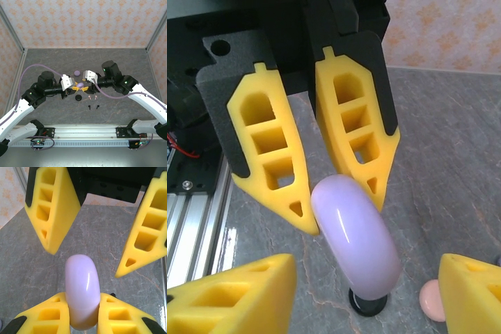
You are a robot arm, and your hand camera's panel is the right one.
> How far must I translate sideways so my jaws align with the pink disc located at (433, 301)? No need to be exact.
Right by 8 cm.
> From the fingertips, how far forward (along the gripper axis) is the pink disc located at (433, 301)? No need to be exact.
About 16 cm.
